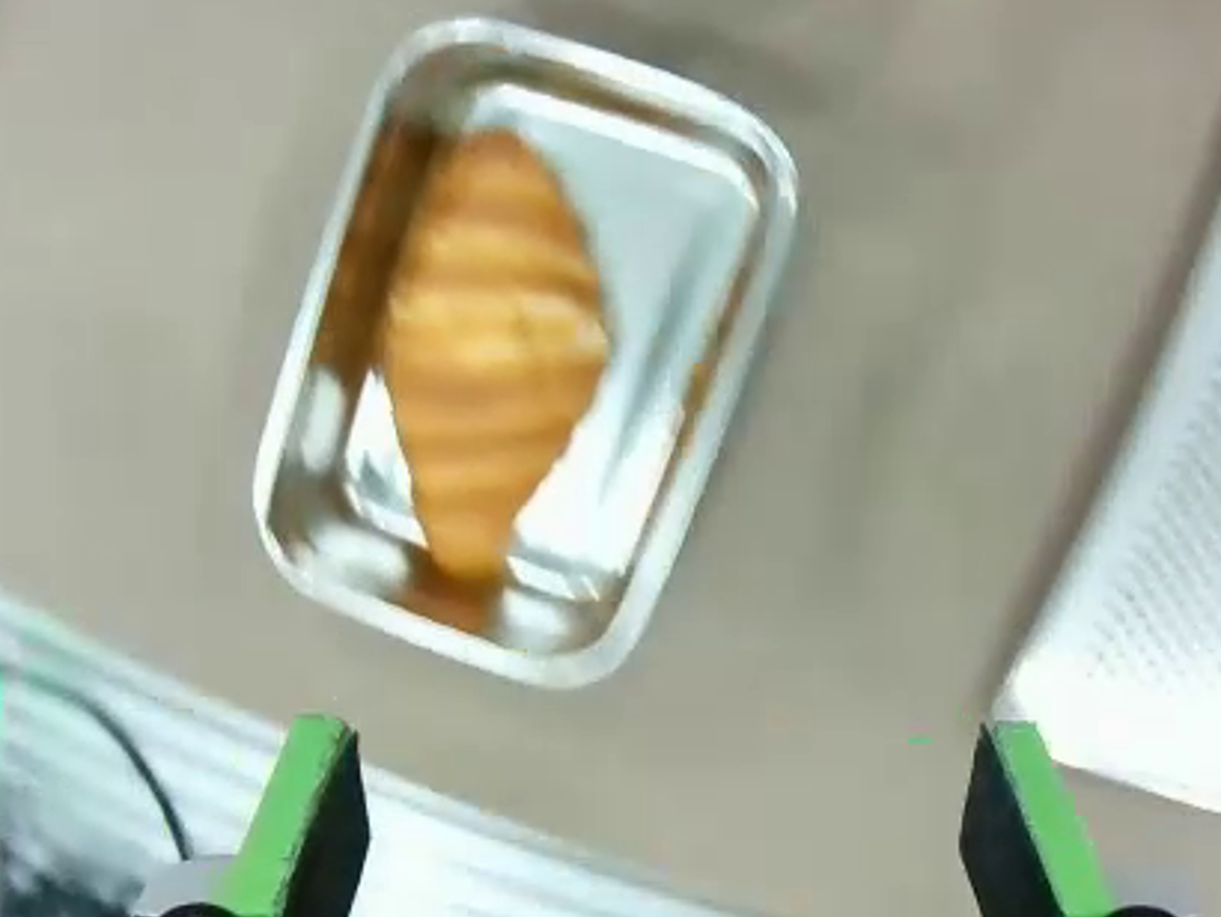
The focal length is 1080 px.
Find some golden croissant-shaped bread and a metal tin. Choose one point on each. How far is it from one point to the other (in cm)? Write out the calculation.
Golden croissant-shaped bread: at (495, 349), depth ~ 32.2 cm
Metal tin: at (680, 180), depth ~ 34.5 cm
Gap in the image plane ~ 8.0 cm
Depth gap = 34.5 - 32.2 = 2.3 cm
Straight-line distance = sqrt(gap in the image plane**2 + depth gap**2) = sqrt(8.0**2 + 2.3**2) = 8.3 cm
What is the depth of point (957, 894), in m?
0.400
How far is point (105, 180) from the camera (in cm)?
36.4
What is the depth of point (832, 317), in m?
0.357
